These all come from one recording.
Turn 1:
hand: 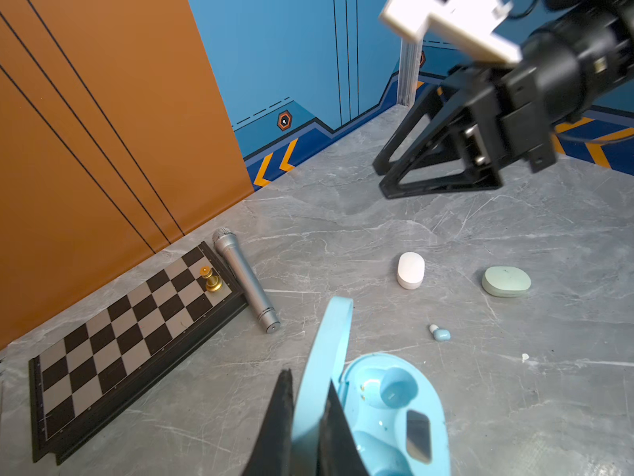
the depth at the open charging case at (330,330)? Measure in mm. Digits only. 92
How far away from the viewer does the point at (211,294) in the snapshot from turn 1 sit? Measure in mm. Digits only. 444
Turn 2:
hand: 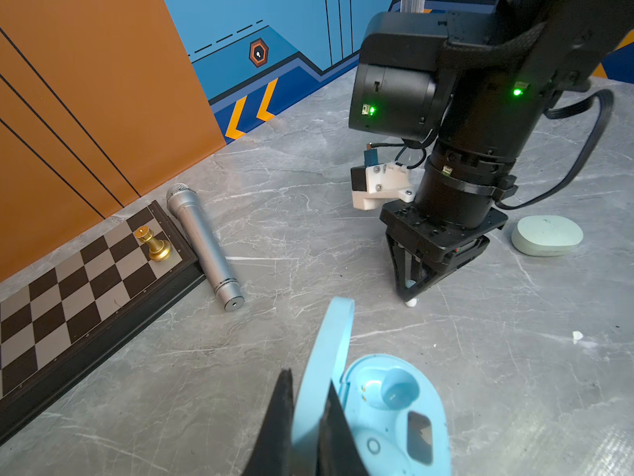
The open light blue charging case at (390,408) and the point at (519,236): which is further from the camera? point at (519,236)
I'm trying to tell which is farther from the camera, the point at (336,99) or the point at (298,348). point at (336,99)
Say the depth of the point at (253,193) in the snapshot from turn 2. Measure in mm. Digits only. 449
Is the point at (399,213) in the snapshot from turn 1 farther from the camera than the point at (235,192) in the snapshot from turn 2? yes
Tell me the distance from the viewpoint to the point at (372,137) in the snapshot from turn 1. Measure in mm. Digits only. 761
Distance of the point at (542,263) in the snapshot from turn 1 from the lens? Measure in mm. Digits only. 453
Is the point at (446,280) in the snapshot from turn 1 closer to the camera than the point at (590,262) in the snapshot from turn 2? no
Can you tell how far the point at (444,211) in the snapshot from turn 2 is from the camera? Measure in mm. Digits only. 219
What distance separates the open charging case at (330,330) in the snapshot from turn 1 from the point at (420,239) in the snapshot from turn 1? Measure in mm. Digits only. 463
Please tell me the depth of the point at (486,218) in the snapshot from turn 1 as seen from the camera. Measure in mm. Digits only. 526
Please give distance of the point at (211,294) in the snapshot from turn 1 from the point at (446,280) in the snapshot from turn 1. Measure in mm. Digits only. 394
